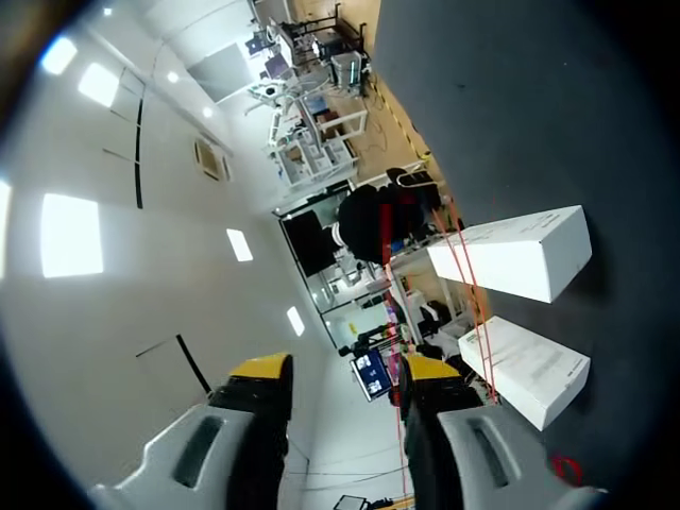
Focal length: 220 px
Between the point at (401, 124) and the point at (320, 157), the one more in the foreground is the point at (401, 124).
From where the picture was taken, the point at (199, 145) is about 3.0 metres away.
The range from the camera to the point at (211, 241) is 2.7 metres.
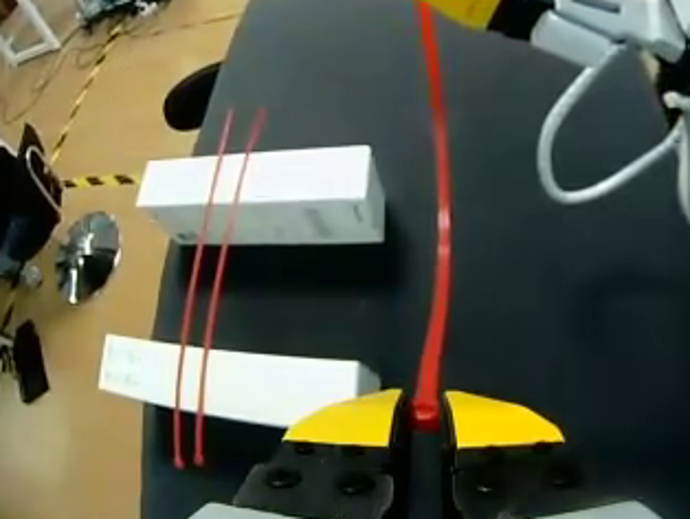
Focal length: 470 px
Between the point at (196, 53) and the point at (409, 31), the one more in the foreground is the point at (409, 31).
From where the picture was taken, the point at (429, 286) is about 0.5 metres away.
The range from the camera to the point at (398, 256) is 0.5 metres.
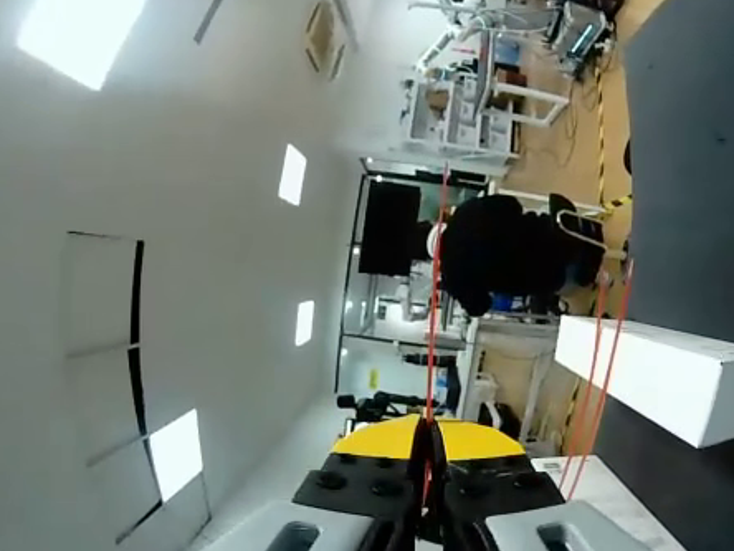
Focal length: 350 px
Between the point at (247, 230) and the point at (708, 388), the one more in the foreground is the point at (708, 388).
From where the picture was taken, the point at (620, 495) is about 0.3 metres away.
The range from the camera to the point at (333, 47) is 3.8 metres.
